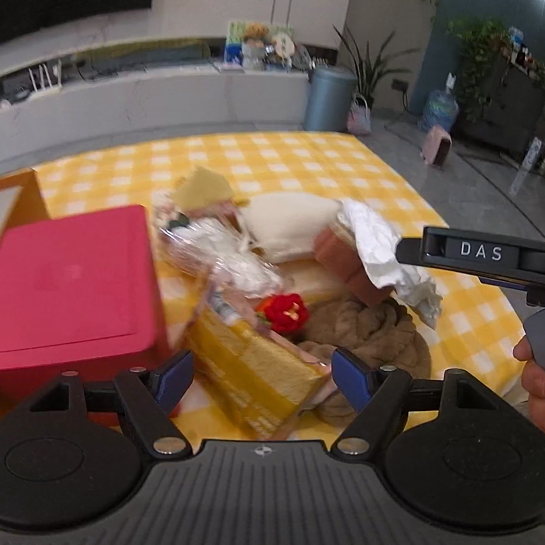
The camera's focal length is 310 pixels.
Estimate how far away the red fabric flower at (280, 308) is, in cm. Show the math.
True size: about 3.3 cm
Edge pixels: (274, 296), (293, 332)
Apparent size = sqrt((293 - 274)^2 + (332 - 296)^2) = 41 px
Distance from the camera = focal length * true size / apparent size = 310 * 3.3 / 41 = 25.0 cm
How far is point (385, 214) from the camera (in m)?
0.425
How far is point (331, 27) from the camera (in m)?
1.454
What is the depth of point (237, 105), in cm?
151.8
